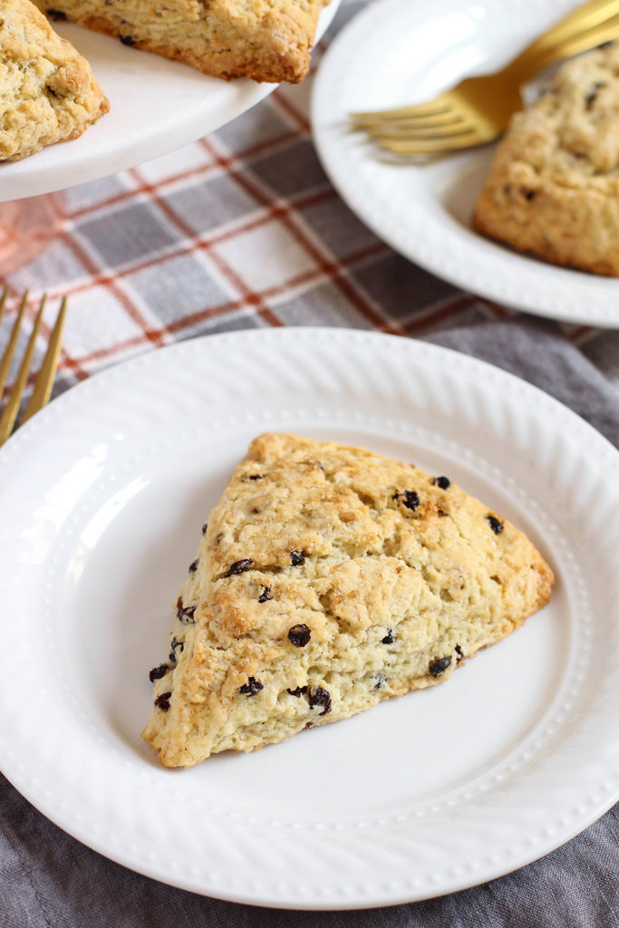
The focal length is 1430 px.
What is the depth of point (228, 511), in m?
0.393
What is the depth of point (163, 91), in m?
0.356
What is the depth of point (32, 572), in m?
0.392
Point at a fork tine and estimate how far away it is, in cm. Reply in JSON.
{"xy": [47, 366], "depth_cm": 44.4}
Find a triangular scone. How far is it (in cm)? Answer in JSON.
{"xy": [332, 595], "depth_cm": 37.2}
